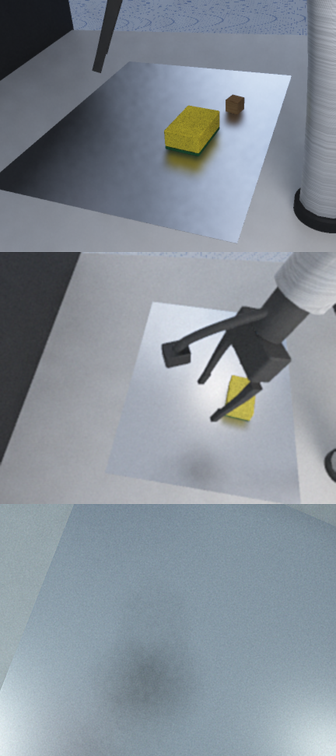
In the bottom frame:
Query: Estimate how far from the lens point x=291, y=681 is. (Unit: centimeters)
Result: 32.9
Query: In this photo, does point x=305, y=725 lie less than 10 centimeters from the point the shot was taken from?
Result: No.
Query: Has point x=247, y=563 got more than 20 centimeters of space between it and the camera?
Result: Yes.
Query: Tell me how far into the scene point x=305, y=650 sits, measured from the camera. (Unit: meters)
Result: 0.329
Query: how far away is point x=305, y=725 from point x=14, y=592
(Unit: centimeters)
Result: 28.4
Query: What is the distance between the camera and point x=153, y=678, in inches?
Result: 12.8
